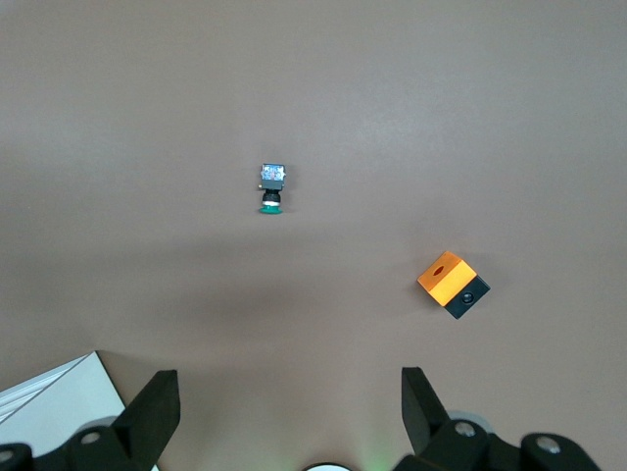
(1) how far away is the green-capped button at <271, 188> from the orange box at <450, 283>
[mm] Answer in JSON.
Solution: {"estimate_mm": 313}
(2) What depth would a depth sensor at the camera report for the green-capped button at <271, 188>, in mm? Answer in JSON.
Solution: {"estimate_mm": 608}
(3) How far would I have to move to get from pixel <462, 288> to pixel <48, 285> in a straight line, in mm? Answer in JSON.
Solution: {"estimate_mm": 703}
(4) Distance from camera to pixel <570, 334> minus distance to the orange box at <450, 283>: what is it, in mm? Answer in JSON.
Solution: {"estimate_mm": 88}
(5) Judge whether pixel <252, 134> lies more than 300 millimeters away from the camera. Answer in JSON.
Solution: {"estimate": true}
